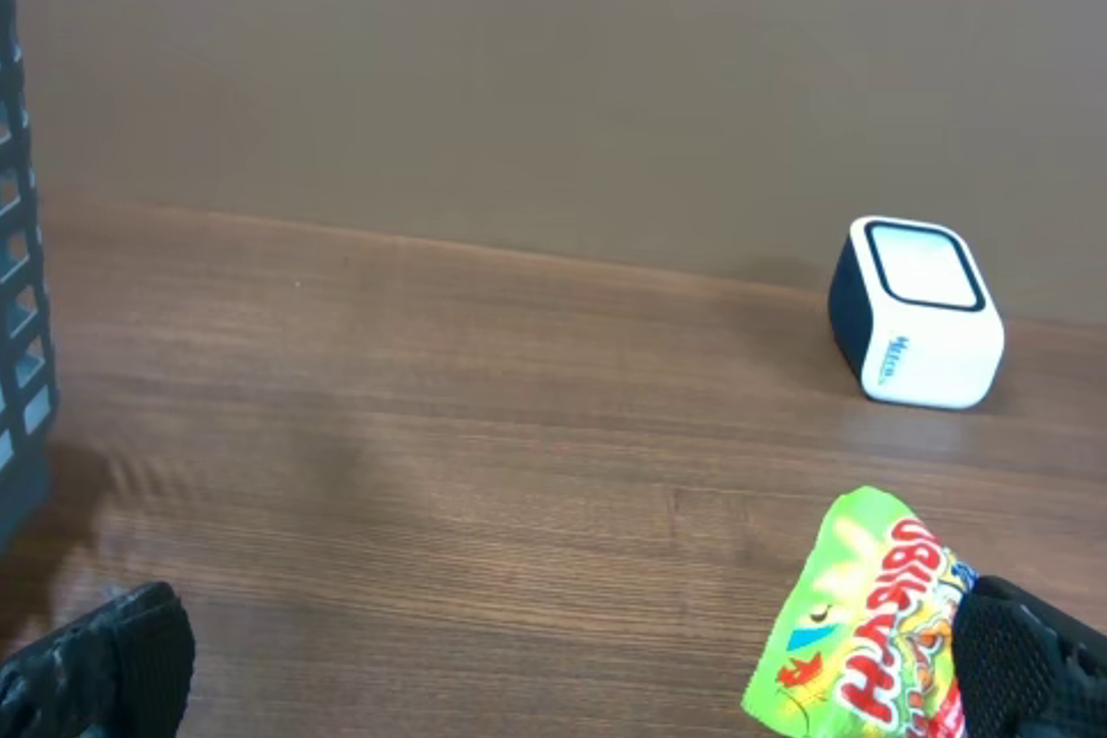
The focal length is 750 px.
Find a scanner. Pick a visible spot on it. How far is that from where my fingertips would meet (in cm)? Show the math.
Where the fingertips would meet: pixel (571, 622), depth ~ 9.5 cm
Scanner: pixel (920, 310), depth ~ 47.4 cm
Forward = object depth - fingertip depth = 47.4 - 9.5 = 37.9 cm
Right of the fingertips ~ 21.9 cm
Down from the fingertips ~ -6.5 cm
Total distance = sqrt(forward**2 + right**2 + down**2) = sqrt(37.9**2 + 21.9**2 + (-6.5)**2) = 44.3 cm
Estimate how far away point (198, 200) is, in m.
0.613
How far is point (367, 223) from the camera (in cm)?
62.0
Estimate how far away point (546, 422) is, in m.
0.427
